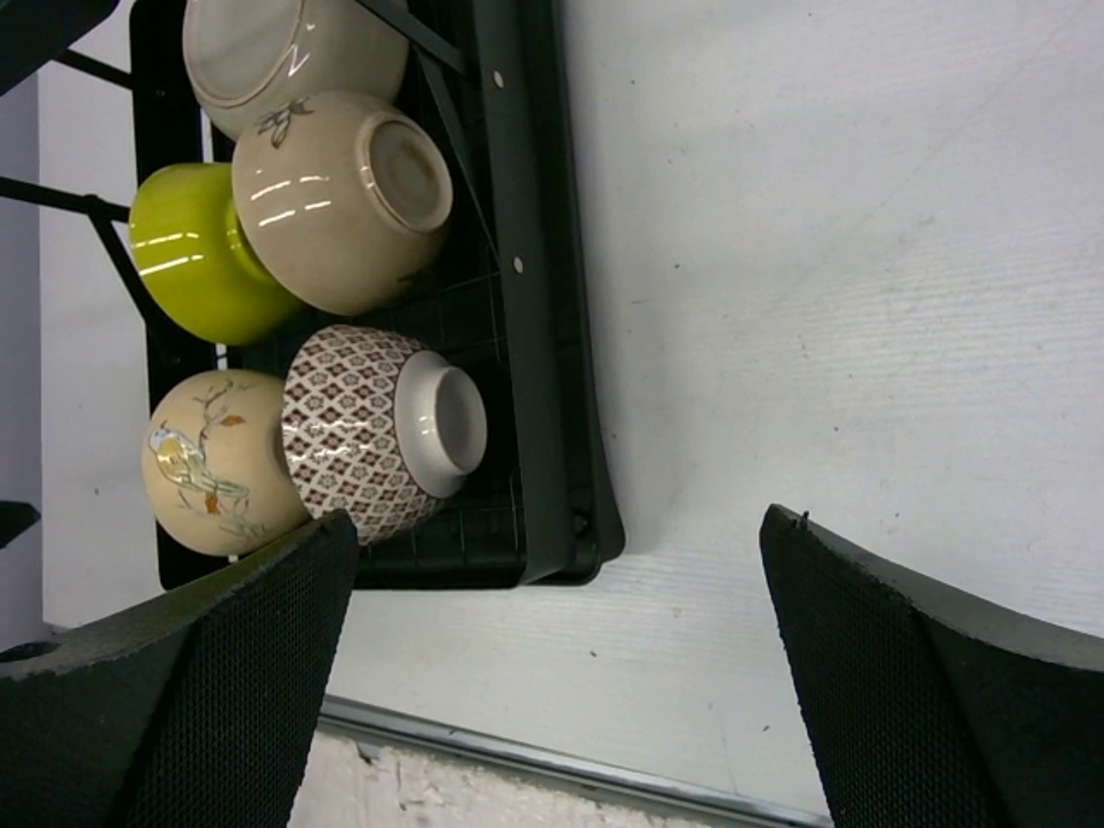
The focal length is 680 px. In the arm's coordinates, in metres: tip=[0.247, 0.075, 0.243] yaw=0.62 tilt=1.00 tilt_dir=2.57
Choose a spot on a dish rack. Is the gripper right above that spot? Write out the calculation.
Dish rack: pixel (539, 370)
Spot straight below the gripper: (788, 469)
Gap right in the image ≈ -0.106 m
Gap up in the image ≈ 0.050 m
Image right, in the arm's axes = (cos(yaw), sin(yaw)) = (cos(0.62), sin(0.62)) = (0.814, 0.581)
Image up, in the arm's axes = (-sin(yaw), cos(yaw)) = (-0.581, 0.814)
Move = gap right × image right + gap up × image up = -0.106 × (0.814, 0.581) + 0.050 × (-0.581, 0.814) = (-0.115, -0.021) m
Target = tip + move = (0.247, 0.075) + (-0.115, -0.021) = (0.132, 0.054) m
Length of the move = √((-0.115)² + (-0.021)²) = 0.117 m
Lined up (within 0.02 m)? 0.117 ≥ 0.02, so no
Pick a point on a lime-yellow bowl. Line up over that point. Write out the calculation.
Lime-yellow bowl: pixel (200, 271)
Spot straight below the gripper: (788, 469)
Gap right in the image ≈ -0.293 m
Gap up in the image ≈ 0.108 m
Image right, in the arm's axes = (cos(yaw), sin(yaw)) = (cos(0.62), sin(0.62)) = (0.814, 0.581)
Image up, in the arm's axes = (-sin(yaw), cos(yaw)) = (-0.581, 0.814)
Move = gap right × image right + gap up × image up = -0.293 × (0.814, 0.581) + 0.108 × (-0.581, 0.814) = (-0.301, -0.082) m
Target = tip + move = (0.247, 0.075) + (-0.301, -0.082) = (-0.054, -0.007) m
Length of the move = √((-0.301)² + (-0.082)²) = 0.312 m
Lined up before moving (within 0.02 m)? 0.312 ≥ 0.02, so no
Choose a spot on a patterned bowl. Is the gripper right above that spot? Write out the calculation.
Patterned bowl: pixel (385, 423)
Spot straight below the gripper: (788, 469)
Gap right in the image ≈ -0.151 m
Gap up in the image ≈ 0.021 m
Image right, in the arm's axes = (cos(yaw), sin(yaw)) = (cos(0.62), sin(0.62)) = (0.814, 0.581)
Image up, in the arm's axes = (-sin(yaw), cos(yaw)) = (-0.581, 0.814)
Move = gap right × image right + gap up × image up = -0.151 × (0.814, 0.581) + 0.021 × (-0.581, 0.814) = (-0.135, -0.071) m
Target = tip + move = (0.247, 0.075) + (-0.135, -0.071) = (0.112, 0.004) m
Length of the move = √((-0.135)² + (-0.071)²) = 0.153 m
Lined up (within 0.02 m)? 0.153 ≥ 0.02, so no
